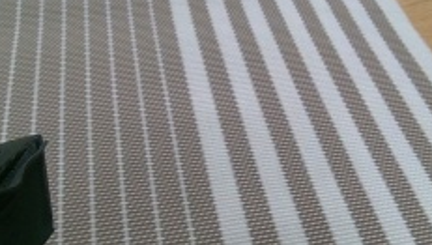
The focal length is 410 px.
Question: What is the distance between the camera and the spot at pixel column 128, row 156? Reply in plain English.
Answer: From the look of it, the spot at pixel column 128, row 156 is 7 in from the camera.

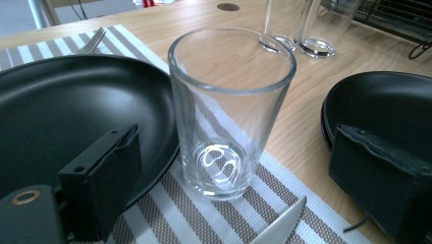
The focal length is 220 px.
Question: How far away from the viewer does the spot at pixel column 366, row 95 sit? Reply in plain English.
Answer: Along the camera's viewing axis, the spot at pixel column 366, row 95 is 9 in out.

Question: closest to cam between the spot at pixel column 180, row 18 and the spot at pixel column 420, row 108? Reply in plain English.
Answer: Weighing the spot at pixel column 180, row 18 against the spot at pixel column 420, row 108 for camera distance, the nearer is the spot at pixel column 420, row 108.

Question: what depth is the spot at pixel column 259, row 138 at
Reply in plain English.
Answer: In this image, the depth of the spot at pixel column 259, row 138 is roughly 5 in.

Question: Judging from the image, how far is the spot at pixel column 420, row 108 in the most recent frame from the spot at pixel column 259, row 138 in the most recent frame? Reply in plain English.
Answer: Measured point to point, the spot at pixel column 420, row 108 in the most recent frame and the spot at pixel column 259, row 138 in the most recent frame are 9 in apart.

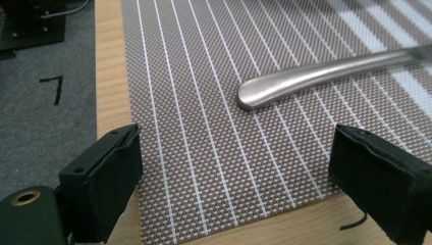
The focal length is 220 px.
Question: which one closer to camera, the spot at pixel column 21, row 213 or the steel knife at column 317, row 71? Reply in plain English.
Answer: Of the spot at pixel column 21, row 213 and the steel knife at column 317, row 71, nearest the camera position is the spot at pixel column 21, row 213.

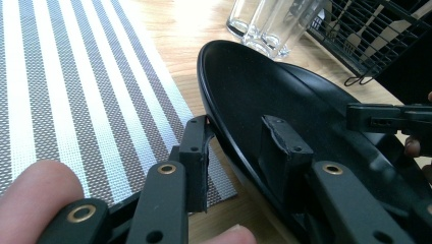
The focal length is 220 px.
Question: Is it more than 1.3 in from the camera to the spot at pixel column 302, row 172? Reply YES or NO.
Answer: YES

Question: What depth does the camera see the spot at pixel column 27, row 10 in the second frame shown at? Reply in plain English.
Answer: The camera is separated from the spot at pixel column 27, row 10 in the second frame shown by 77 in.

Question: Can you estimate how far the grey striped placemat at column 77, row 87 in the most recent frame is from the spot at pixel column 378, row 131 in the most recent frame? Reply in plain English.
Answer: distance from the spot at pixel column 378, row 131 in the most recent frame to the grey striped placemat at column 77, row 87 in the most recent frame is roughly 11 in

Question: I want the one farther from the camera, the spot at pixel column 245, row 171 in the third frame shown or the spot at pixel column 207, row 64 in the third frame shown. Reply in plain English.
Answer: Between the spot at pixel column 245, row 171 in the third frame shown and the spot at pixel column 207, row 64 in the third frame shown, the one lying at greater depth is the spot at pixel column 207, row 64 in the third frame shown.

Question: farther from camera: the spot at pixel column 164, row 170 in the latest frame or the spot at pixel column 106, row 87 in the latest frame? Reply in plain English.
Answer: Of the two, the spot at pixel column 164, row 170 in the latest frame and the spot at pixel column 106, row 87 in the latest frame, the farther is the spot at pixel column 106, row 87 in the latest frame.

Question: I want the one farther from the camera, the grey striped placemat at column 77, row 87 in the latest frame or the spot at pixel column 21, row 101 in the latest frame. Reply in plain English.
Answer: Measured from the camera, the farther of the grey striped placemat at column 77, row 87 in the latest frame and the spot at pixel column 21, row 101 in the latest frame is the grey striped placemat at column 77, row 87 in the latest frame.

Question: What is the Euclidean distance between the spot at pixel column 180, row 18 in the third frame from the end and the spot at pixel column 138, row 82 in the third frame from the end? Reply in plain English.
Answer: The 3D distance between the spot at pixel column 180, row 18 in the third frame from the end and the spot at pixel column 138, row 82 in the third frame from the end comes to 9 in.

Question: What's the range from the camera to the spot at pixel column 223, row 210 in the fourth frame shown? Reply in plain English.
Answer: Relative to the camera, the spot at pixel column 223, row 210 in the fourth frame shown sits at a depth of 6 in.

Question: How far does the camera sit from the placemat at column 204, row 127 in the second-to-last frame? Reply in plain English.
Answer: The placemat at column 204, row 127 in the second-to-last frame lies at roughly 5 in from the camera.

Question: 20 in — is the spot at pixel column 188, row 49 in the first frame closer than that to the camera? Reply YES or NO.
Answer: YES

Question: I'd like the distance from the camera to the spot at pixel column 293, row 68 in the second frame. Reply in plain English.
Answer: The spot at pixel column 293, row 68 in the second frame sits 4 in from the camera.

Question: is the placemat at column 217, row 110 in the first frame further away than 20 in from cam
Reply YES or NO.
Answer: NO

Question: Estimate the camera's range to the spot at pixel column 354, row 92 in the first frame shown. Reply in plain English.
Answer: The distance from the camera to the spot at pixel column 354, row 92 in the first frame shown is 9 in.

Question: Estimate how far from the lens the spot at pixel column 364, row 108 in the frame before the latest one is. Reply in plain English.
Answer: Looking through the camera, the spot at pixel column 364, row 108 in the frame before the latest one is about 5 in away.

